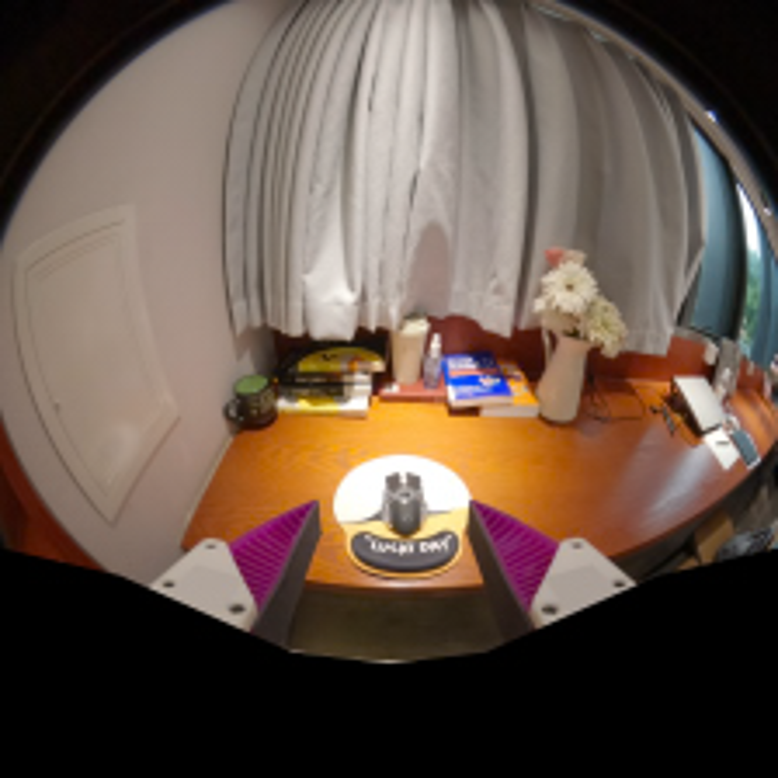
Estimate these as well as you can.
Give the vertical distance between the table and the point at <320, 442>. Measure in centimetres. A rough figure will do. 0 cm
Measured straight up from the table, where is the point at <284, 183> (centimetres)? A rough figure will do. 51 cm
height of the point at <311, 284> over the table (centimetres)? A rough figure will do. 30 cm
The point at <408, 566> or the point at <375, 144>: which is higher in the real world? the point at <375, 144>
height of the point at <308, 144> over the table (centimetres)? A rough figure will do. 58 cm
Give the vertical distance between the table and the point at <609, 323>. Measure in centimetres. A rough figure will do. 28 cm
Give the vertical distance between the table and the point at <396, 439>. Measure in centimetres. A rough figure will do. 0 cm
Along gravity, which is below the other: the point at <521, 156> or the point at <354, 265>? the point at <354, 265>
